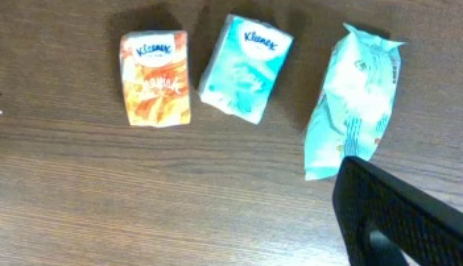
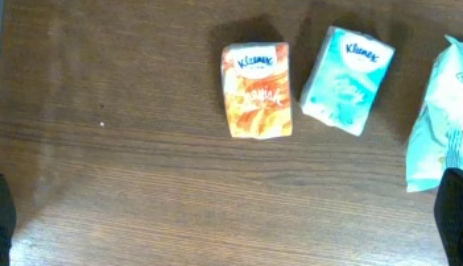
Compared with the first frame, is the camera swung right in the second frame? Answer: no
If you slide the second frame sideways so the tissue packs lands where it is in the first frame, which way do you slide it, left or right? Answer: left
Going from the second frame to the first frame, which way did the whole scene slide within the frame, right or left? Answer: left
